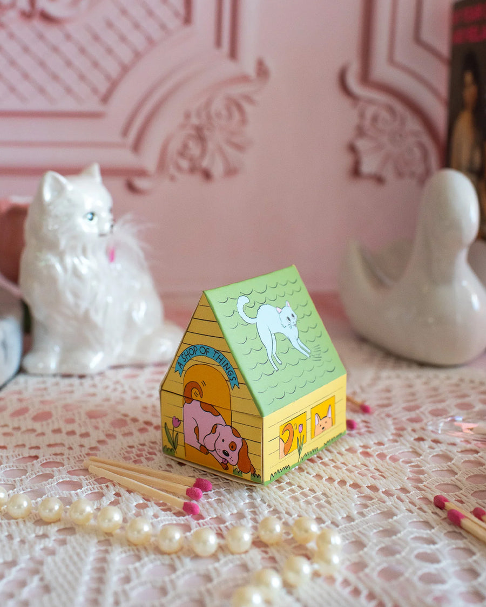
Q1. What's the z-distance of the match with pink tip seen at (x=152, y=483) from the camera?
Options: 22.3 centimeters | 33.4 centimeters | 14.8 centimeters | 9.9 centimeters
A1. 33.4 centimeters

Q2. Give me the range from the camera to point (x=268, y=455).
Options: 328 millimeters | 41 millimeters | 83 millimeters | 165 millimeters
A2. 328 millimeters

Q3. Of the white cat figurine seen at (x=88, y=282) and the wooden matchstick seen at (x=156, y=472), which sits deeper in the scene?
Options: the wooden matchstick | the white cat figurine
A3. the white cat figurine

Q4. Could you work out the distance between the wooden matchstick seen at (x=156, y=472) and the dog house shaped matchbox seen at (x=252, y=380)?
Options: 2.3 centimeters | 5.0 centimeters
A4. 5.0 centimeters

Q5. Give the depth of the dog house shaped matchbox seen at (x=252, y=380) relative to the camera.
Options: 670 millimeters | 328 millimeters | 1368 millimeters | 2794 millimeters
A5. 328 millimeters

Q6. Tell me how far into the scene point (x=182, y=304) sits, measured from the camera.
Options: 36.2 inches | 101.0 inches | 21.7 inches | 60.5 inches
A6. 21.7 inches

